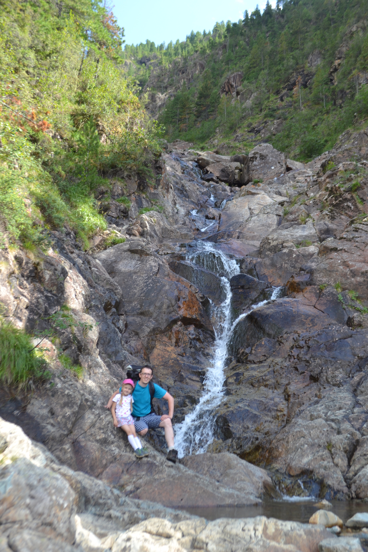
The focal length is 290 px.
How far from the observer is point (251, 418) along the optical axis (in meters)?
7.91

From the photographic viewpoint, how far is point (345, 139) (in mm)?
29359

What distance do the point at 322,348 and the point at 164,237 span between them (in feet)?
44.8

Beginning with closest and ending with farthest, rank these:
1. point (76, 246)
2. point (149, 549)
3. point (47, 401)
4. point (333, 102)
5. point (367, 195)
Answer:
point (149, 549) → point (47, 401) → point (76, 246) → point (367, 195) → point (333, 102)

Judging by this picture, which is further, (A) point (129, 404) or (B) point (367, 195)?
(B) point (367, 195)

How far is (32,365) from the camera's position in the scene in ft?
16.0

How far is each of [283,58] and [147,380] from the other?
81443 mm

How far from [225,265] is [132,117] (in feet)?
42.0

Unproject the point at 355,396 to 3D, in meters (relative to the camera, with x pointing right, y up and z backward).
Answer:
(4.24, -2.96, -7.15)

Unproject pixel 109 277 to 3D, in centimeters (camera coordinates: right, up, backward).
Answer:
(-287, -5, -1120)

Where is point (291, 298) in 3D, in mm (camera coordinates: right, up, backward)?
(4403, -928, -11867)

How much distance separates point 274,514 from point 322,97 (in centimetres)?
6139

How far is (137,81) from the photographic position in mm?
20875

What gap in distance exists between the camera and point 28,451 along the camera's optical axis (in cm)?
307

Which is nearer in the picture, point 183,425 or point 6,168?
point 6,168

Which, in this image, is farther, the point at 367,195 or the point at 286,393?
the point at 367,195

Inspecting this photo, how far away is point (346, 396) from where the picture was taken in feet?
23.5

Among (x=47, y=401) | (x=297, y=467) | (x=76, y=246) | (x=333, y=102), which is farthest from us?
(x=333, y=102)

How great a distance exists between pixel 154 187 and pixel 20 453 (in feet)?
73.7

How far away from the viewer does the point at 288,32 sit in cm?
6825

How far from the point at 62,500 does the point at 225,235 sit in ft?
67.0

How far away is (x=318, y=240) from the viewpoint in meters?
17.0

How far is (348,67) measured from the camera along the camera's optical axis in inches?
1686
